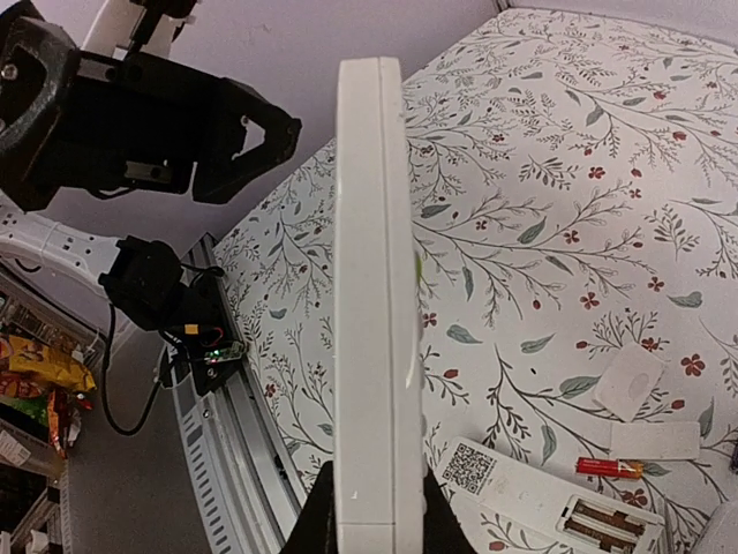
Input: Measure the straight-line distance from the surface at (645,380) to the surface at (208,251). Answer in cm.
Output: 60.0
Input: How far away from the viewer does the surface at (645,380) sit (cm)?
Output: 20.8
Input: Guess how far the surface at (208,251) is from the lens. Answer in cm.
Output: 60.0
